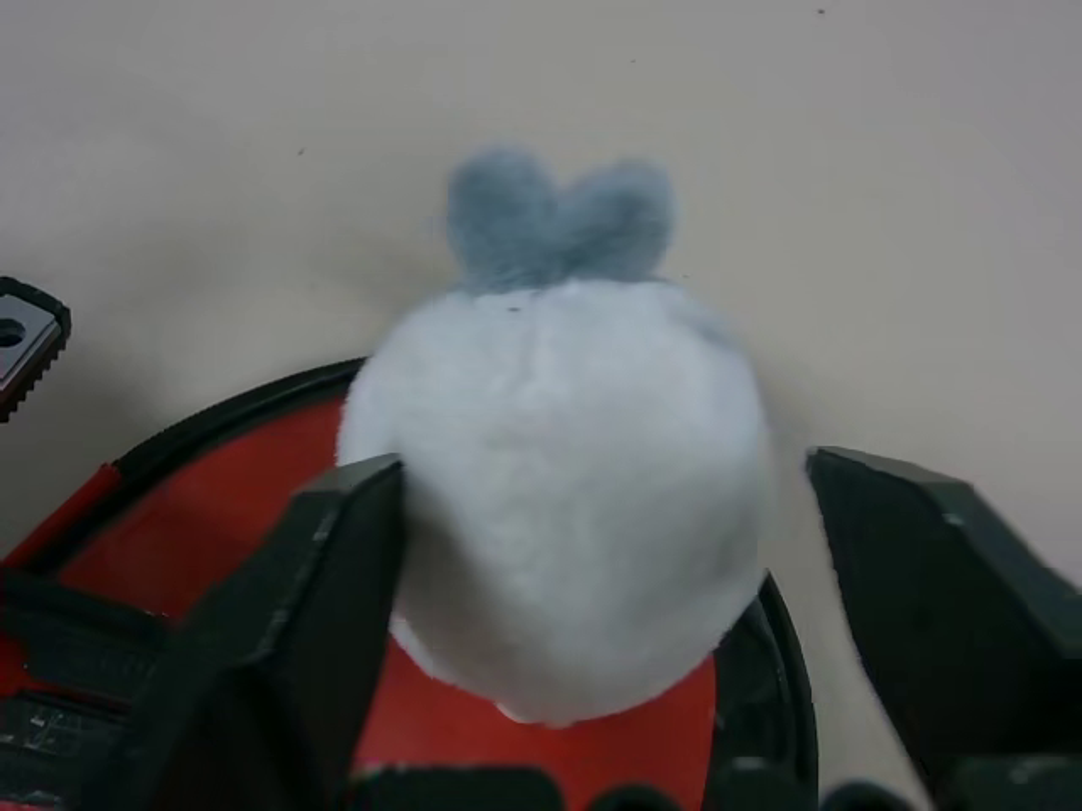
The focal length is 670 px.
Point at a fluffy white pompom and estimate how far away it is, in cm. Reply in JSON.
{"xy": [560, 490], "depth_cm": 8.6}
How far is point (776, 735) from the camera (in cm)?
13.6
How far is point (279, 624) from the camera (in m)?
0.060
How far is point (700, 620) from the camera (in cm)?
9.5
